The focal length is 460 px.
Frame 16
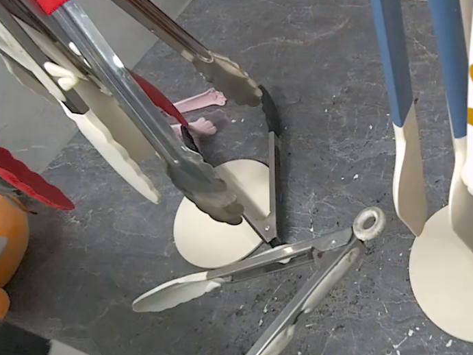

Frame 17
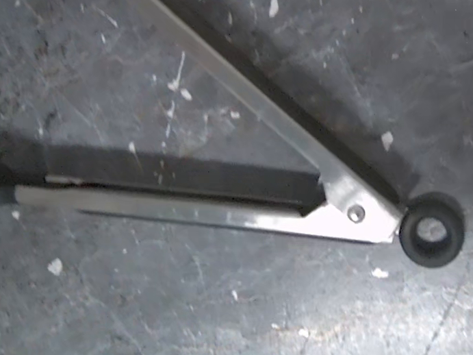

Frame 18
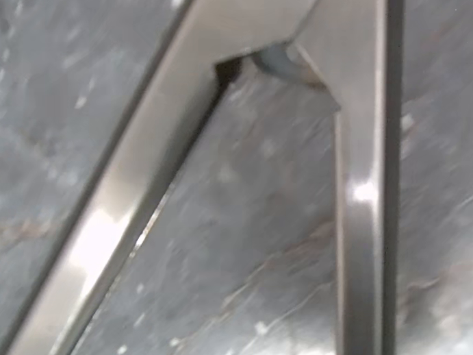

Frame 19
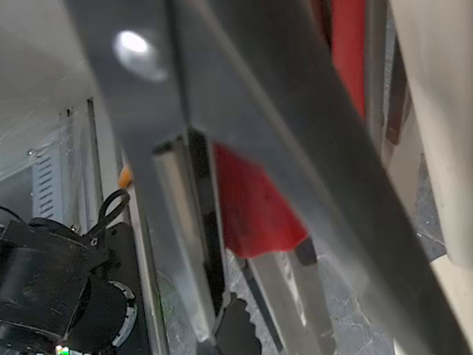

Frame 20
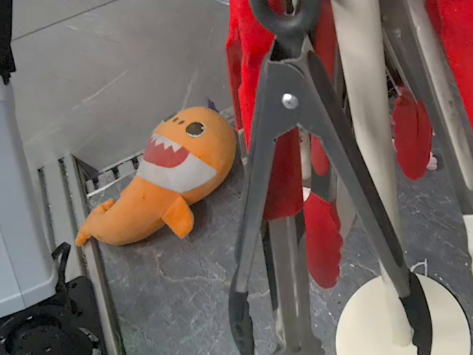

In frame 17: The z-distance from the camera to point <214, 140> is 191 mm.
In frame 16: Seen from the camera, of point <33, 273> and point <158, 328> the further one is point <33, 273>.
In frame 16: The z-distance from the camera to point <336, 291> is 460 mm.
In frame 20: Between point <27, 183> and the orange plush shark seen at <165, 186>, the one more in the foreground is point <27, 183>.
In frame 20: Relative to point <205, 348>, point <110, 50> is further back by 178 mm.
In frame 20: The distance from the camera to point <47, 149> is 768 mm.
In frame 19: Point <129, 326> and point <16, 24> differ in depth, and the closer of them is point <129, 326>.
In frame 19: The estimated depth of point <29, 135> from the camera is 717 mm.
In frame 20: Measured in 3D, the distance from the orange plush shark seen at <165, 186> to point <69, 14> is 240 mm.
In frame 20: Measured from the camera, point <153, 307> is 577 mm away.
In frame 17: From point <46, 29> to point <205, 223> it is 99 mm.
